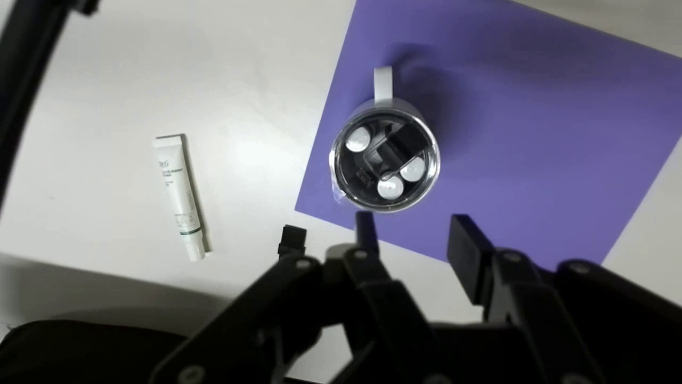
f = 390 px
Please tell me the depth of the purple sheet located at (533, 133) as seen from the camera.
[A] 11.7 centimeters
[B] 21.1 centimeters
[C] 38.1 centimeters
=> [C] 38.1 centimeters
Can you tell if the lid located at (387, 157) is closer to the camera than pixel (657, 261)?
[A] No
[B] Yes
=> [B] Yes
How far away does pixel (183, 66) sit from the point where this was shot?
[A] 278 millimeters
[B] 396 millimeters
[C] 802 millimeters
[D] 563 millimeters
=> [B] 396 millimeters
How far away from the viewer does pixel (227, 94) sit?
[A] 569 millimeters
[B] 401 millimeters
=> [B] 401 millimeters
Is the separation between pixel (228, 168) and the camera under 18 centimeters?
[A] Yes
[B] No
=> [B] No
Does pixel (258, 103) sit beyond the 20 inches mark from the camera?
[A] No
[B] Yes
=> [A] No
